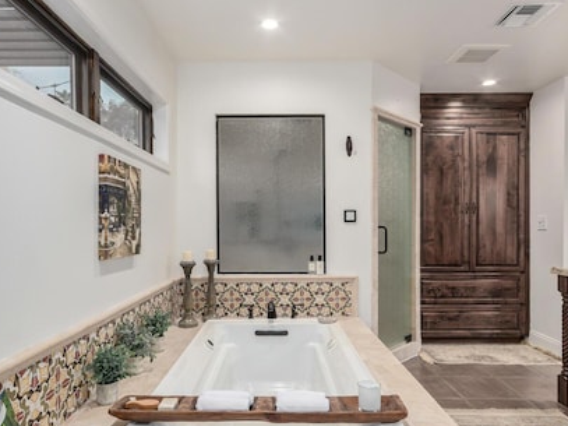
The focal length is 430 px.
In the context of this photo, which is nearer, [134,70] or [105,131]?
[105,131]

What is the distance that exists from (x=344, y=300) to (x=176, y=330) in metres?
1.22

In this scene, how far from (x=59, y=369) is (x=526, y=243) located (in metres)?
4.37

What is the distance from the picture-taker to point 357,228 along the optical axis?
10.5ft

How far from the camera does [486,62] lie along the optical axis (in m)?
3.46

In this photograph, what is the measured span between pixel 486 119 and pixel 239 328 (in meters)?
3.31

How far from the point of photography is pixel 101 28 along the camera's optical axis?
1.77 metres

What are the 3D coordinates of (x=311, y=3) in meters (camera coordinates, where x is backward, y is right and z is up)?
(-2.44, 0.15, 1.17)

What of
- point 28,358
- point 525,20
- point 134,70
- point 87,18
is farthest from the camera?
point 525,20

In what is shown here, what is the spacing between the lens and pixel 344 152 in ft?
10.5

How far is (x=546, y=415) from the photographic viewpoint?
268cm

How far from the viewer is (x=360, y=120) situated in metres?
3.24

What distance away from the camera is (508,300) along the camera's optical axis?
432 centimetres

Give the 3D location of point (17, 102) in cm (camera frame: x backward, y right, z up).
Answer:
(-117, -74, 31)

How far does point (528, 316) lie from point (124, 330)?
4.06 m

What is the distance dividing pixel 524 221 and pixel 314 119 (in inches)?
102

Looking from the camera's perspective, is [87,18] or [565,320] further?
[565,320]

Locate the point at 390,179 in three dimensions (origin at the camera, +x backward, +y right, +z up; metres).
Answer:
(-3.55, 0.87, 0.27)

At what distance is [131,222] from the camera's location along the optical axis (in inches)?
79.9

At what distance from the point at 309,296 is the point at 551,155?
2774 mm

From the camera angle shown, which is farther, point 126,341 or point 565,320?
point 565,320

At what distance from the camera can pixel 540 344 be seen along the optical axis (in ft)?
13.6

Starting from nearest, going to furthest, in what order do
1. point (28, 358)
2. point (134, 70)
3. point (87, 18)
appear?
point (28, 358) < point (87, 18) < point (134, 70)
